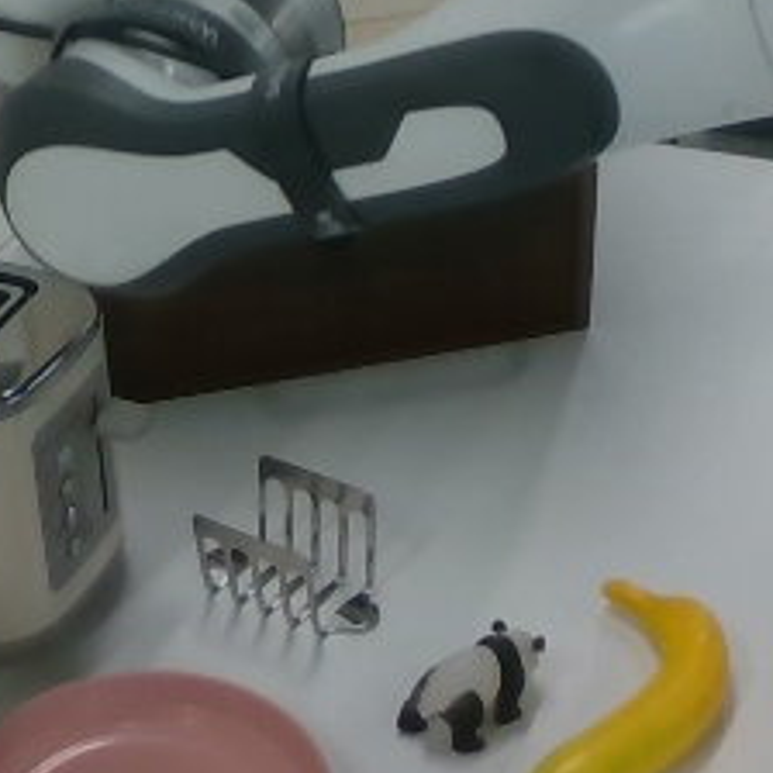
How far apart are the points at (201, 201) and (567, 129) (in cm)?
14.2
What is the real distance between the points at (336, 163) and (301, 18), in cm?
12.5
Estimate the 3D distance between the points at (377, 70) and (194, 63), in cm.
10.4
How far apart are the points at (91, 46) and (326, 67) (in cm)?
11.4
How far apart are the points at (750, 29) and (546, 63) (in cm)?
6.6
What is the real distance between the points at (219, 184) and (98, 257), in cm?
6.4
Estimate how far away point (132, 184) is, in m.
0.791
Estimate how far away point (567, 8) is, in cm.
70.3
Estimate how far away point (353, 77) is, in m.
0.740
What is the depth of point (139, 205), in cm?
79.5
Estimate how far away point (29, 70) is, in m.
0.909
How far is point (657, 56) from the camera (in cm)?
70.3
